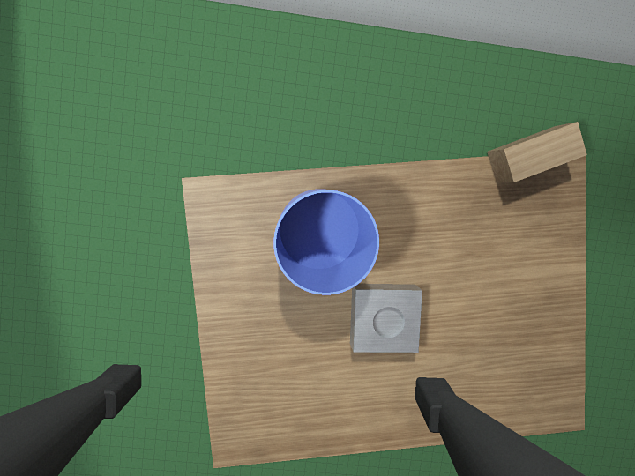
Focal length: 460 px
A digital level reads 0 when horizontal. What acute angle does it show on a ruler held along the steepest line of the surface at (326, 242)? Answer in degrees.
0°
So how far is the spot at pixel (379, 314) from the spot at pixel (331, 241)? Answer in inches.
3.7 inches
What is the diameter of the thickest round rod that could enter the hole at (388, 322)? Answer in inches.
1.3 inches
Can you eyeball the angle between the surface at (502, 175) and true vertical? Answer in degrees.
0°
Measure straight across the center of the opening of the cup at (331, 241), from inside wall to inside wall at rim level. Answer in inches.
3.4 inches
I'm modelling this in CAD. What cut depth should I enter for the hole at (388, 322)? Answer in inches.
0.3 inches
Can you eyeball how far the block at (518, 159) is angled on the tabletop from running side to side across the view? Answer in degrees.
20°
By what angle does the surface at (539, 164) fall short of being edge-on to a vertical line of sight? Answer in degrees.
90°
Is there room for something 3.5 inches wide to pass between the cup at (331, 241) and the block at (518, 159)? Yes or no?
yes
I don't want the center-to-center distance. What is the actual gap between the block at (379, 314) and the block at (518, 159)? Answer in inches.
5.5 inches
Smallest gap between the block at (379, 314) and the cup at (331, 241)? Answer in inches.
1.0 inches
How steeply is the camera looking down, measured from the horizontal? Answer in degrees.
82°
